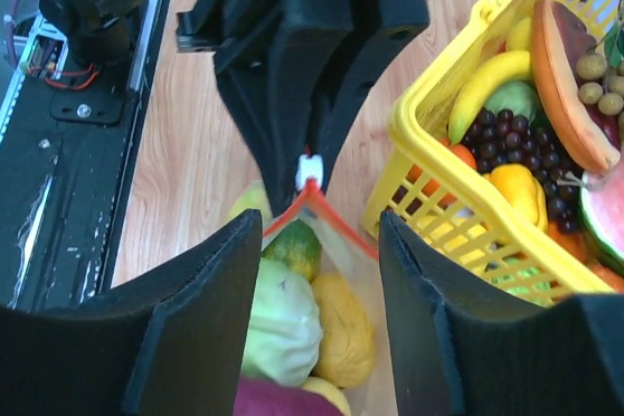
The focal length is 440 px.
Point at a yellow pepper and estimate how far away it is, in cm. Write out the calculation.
Location: (513, 179)
Edges: (499, 165), (547, 218)
Span in pixels = sqrt((547 - 499)^2 + (218 - 165)^2) = 72 px
True span: about 7.4 cm
Distance = focal length * true span / span in pixels = 440 * 7.4 / 72 = 45.2 cm
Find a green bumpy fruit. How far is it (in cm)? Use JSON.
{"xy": [298, 248], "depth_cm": 33.1}
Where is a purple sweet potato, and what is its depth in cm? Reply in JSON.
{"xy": [270, 408], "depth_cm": 24.1}
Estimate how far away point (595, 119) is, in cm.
44.7
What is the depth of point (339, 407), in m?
0.297
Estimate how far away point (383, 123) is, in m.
0.567
